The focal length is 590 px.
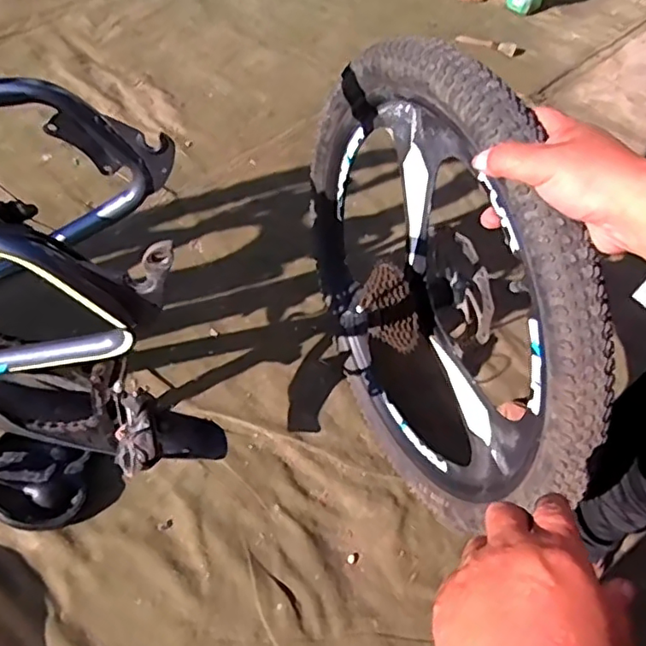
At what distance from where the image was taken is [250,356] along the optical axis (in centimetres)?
94.3

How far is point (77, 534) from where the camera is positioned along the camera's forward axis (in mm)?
765

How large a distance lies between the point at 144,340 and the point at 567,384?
0.68 m

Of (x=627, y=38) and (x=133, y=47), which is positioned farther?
(x=627, y=38)

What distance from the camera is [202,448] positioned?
2.477 ft

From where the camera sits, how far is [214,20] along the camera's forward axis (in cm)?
150.2

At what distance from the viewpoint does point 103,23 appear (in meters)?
1.44

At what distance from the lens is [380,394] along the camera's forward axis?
856 millimetres

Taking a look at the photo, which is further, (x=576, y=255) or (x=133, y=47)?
(x=133, y=47)

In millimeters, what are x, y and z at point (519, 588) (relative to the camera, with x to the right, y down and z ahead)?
(93, 125, 280)

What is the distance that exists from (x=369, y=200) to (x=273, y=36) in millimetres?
621

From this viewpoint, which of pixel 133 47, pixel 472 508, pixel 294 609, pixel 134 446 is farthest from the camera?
pixel 133 47

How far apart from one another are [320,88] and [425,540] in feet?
3.38

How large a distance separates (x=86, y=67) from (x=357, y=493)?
1.09m

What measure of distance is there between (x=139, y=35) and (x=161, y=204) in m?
0.63

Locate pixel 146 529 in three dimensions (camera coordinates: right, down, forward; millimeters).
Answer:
(-229, 268, 772)

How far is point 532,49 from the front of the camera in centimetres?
156.6

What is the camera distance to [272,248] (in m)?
1.08

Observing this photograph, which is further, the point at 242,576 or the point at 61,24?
the point at 61,24

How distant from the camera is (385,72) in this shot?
55.8 centimetres

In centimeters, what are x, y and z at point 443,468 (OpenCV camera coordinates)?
(14.7, 17.7, 72.1)

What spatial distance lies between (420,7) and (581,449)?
1.55 metres

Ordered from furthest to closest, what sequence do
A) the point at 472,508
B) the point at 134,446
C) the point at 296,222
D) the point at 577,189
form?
the point at 296,222, the point at 472,508, the point at 134,446, the point at 577,189
